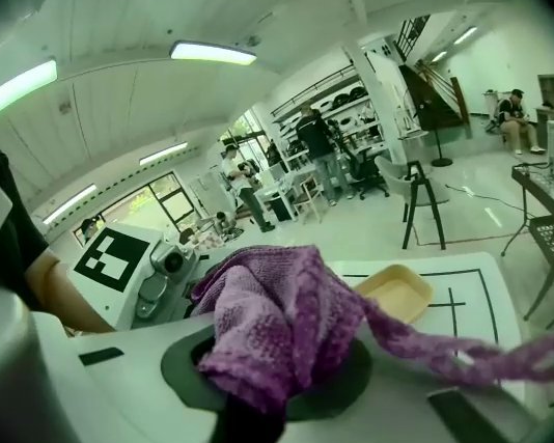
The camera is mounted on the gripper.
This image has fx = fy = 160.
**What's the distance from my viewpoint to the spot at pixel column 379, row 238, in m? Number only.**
1.608

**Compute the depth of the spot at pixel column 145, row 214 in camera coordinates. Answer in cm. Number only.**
403.5

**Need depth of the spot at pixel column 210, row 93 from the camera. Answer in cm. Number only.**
247.6

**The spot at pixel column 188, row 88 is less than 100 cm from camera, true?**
no

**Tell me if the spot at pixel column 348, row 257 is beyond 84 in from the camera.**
no

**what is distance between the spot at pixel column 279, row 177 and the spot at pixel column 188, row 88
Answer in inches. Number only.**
91.5

